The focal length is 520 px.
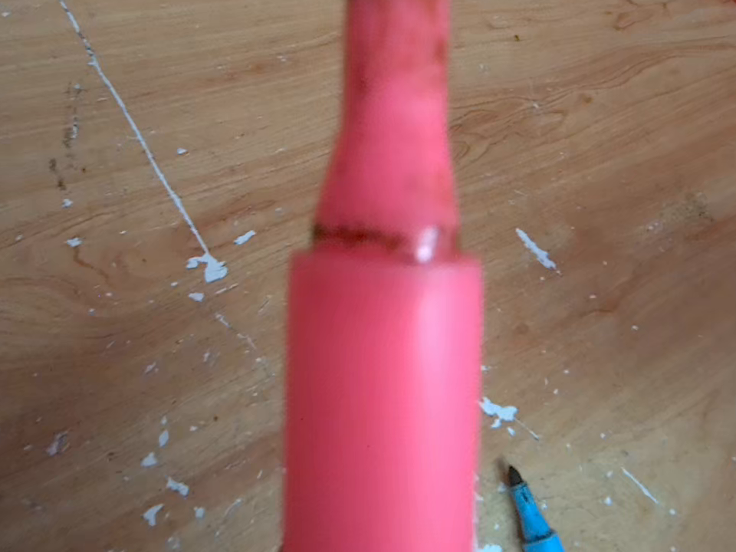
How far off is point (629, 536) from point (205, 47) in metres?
0.307

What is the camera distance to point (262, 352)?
22.4cm

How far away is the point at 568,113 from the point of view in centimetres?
34.3

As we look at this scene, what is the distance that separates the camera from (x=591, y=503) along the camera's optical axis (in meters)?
0.245

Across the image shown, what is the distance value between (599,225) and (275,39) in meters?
0.219

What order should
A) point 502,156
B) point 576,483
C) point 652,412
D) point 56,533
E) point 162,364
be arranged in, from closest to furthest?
point 56,533
point 162,364
point 576,483
point 652,412
point 502,156

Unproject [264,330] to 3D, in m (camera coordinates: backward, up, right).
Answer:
(-0.228, -0.021, -0.045)

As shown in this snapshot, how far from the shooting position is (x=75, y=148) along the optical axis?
0.231m

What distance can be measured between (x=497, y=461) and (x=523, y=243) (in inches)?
4.37

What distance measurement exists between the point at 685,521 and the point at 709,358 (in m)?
0.088

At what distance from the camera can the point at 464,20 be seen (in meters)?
0.349

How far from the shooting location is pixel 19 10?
0.248m

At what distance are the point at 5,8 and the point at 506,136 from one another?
0.283 meters

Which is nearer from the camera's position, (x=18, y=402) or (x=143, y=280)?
(x=18, y=402)

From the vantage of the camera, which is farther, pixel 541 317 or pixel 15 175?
pixel 541 317

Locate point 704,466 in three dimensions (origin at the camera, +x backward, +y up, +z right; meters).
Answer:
(-0.270, -0.087, 0.167)

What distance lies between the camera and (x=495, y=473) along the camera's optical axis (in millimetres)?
237

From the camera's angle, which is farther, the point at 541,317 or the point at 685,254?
the point at 685,254

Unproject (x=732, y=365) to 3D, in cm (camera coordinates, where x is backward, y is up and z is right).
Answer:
(-30.2, -4.6, 20.5)

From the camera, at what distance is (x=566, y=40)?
376mm

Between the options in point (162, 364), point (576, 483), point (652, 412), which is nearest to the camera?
point (162, 364)

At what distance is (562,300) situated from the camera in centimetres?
28.3

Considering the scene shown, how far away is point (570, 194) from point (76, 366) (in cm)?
27.4
